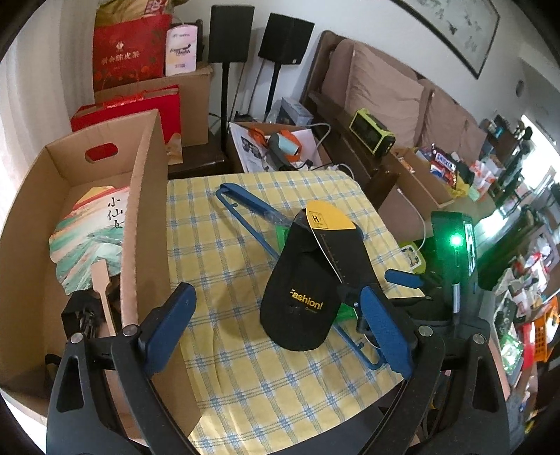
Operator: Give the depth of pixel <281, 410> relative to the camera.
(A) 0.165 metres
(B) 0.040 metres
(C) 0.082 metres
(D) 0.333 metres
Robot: (A) 0.165 metres
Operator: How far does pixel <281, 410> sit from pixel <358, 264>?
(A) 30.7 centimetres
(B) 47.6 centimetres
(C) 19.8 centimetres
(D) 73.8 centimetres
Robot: (C) 19.8 centimetres
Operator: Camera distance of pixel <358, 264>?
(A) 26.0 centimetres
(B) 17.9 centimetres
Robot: (A) 26.0 centimetres
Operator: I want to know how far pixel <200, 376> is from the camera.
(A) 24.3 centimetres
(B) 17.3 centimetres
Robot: (B) 17.3 centimetres
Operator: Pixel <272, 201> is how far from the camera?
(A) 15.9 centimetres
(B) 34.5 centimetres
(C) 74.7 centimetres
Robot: (B) 34.5 centimetres
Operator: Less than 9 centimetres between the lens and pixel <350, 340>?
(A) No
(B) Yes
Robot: (A) No
